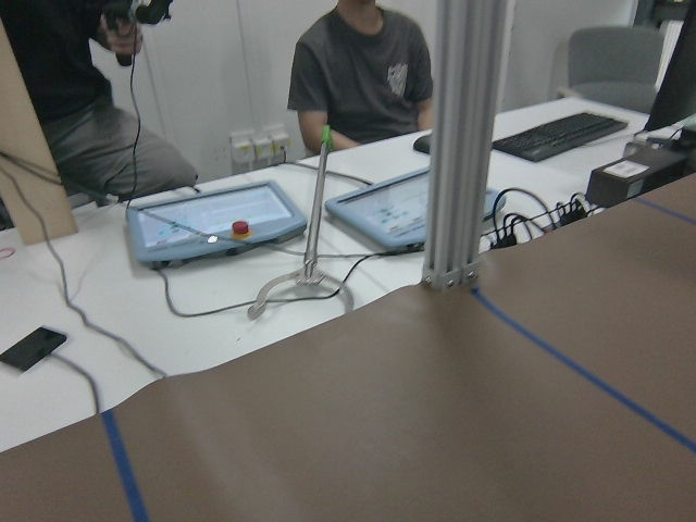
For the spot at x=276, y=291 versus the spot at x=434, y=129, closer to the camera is the spot at x=434, y=129.
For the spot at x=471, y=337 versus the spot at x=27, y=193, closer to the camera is the spot at x=471, y=337.
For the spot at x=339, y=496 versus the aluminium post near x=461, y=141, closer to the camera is the spot at x=339, y=496.
